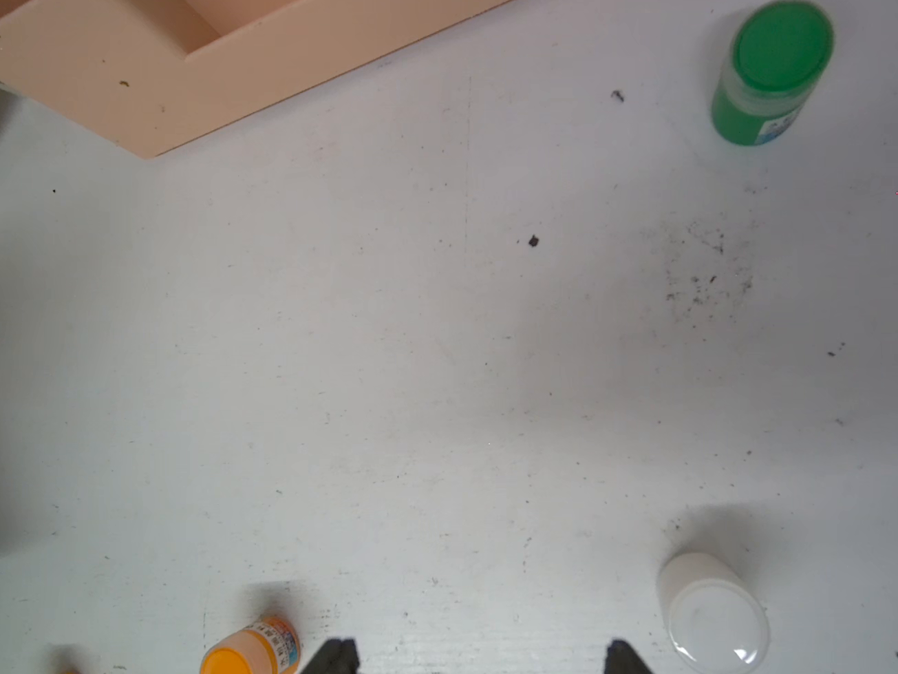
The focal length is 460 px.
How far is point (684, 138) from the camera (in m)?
0.203
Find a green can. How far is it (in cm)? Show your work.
Position in the image: (776, 61)
Endpoints: (731, 49), (810, 94)
Span in pixels = sqrt((810 - 731)**2 + (94 - 49)**2) = 91 px
Physical span ~ 3.2 cm
Depth = focal length * physical span / span in pixels = 460 * 3.2 / 91 = 16.2 cm
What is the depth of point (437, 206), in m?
0.234
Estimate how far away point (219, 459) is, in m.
0.266
